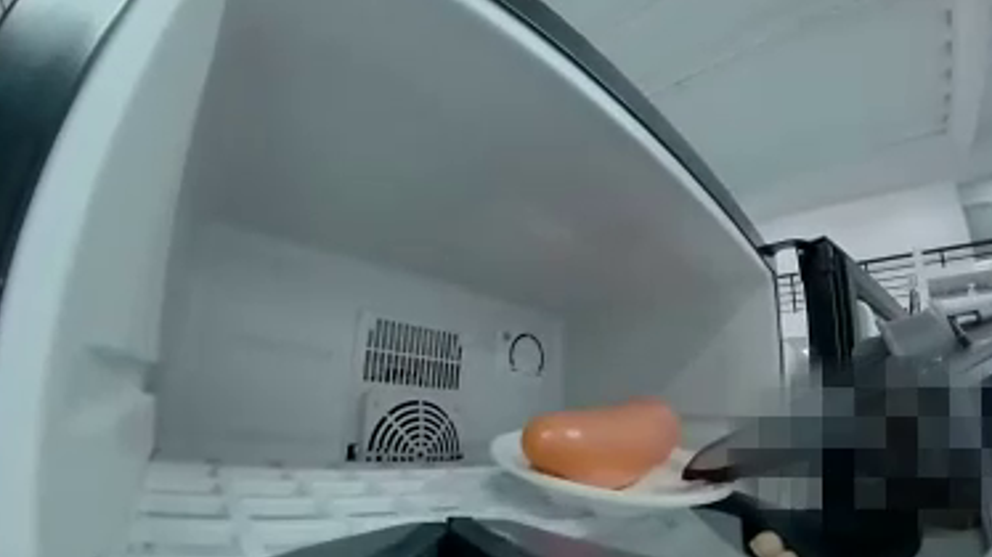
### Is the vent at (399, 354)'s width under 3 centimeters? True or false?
False.

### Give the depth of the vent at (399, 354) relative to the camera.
Maybe 29.5 centimeters.

